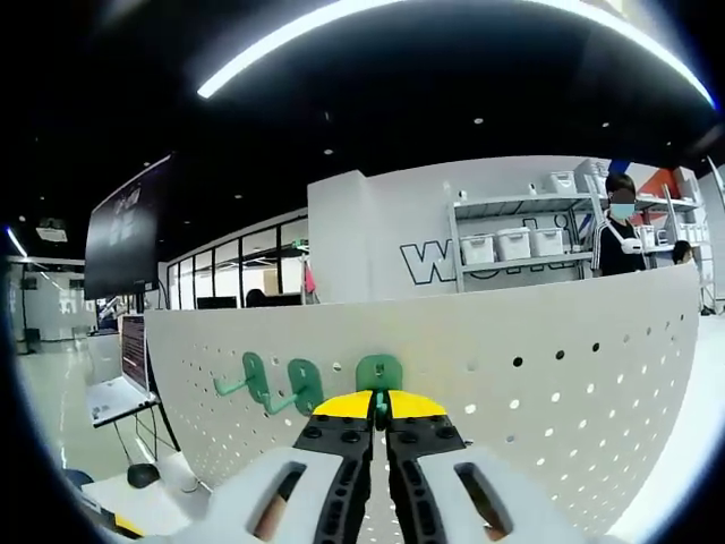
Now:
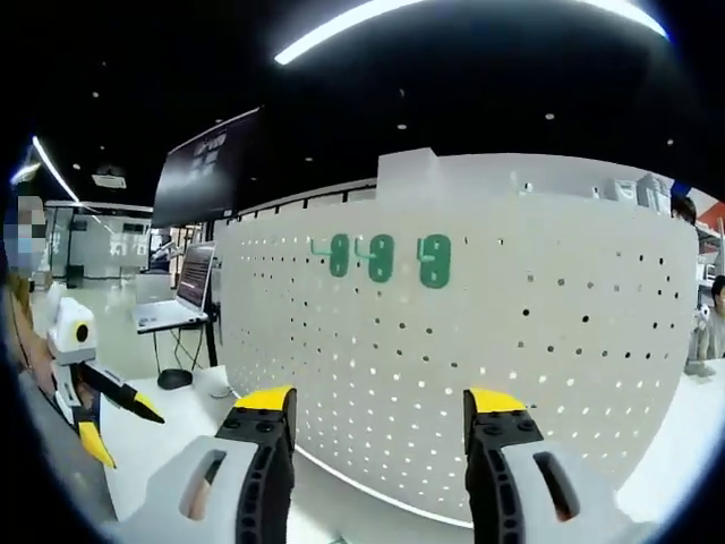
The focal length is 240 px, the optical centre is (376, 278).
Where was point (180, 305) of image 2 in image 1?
[128, 384]
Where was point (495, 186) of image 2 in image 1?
[429, 199]
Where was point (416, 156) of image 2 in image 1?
[345, 181]
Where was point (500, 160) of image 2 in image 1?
[431, 172]
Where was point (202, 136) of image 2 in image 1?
[119, 192]
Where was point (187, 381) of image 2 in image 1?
[155, 476]
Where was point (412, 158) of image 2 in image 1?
[341, 183]
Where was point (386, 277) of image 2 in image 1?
hidden
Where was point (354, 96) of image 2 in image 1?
[278, 125]
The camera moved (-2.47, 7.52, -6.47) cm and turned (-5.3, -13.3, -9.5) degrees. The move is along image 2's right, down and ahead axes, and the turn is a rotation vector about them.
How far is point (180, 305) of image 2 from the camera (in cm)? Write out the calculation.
Same point in image 1: (128, 384)
Lens distortion: too large to triangulate
Depth ≈ 69.7 cm
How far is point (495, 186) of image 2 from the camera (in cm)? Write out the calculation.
Same point in image 1: (429, 199)
Lens distortion: too large to triangulate
Depth ≈ 233.4 cm
